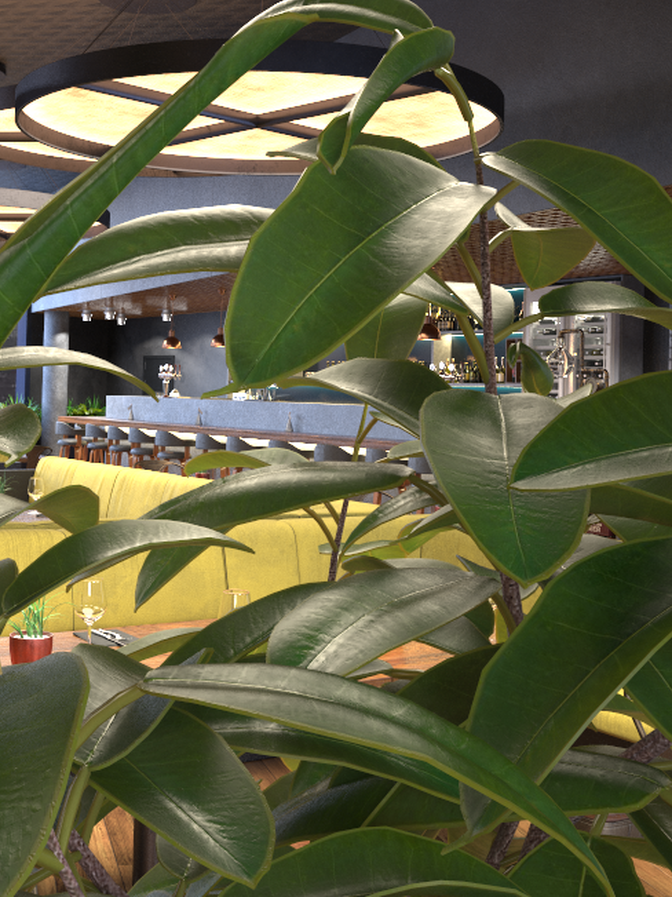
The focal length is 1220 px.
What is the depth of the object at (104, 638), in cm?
361.7
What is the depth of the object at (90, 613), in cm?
345.4
